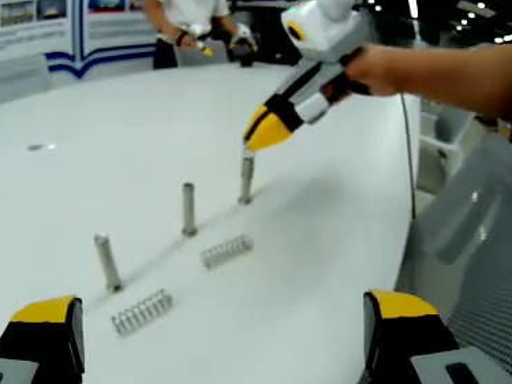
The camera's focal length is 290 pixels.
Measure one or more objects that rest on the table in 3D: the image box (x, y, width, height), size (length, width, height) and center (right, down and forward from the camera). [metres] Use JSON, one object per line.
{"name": "metal cylindrical peg", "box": [94, 235, 29, 57], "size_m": [0.011, 0.006, 0.059], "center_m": [-0.116, 0.064, 0.207]}

